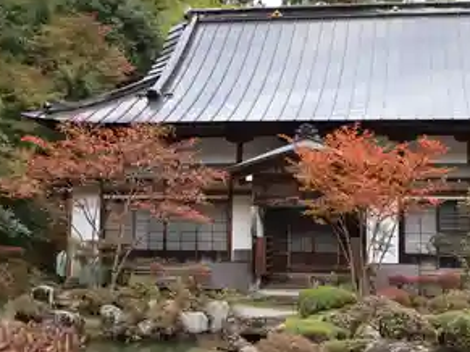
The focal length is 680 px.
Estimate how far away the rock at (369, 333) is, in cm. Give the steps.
Edges: (356, 330), (381, 337)
Actual size ≈ 38.4 cm
Size in the image = √((381 − 356)² + (337 − 330)²) = 26 px
Distance = focal length × actual size ÷ size in the image = 680 × 38.4 ÷ 26 = 1004.3 cm
